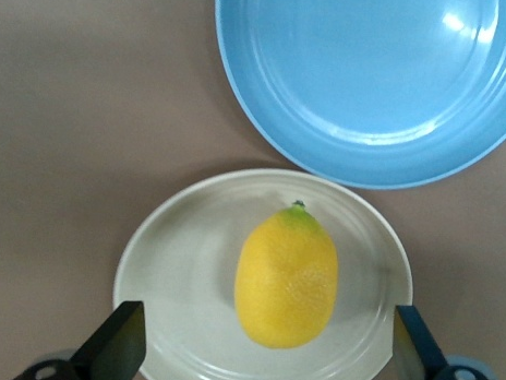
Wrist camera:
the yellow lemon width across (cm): 5.9
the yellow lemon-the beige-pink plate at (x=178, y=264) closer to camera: yellow lemon
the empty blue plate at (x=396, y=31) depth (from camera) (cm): 25.1
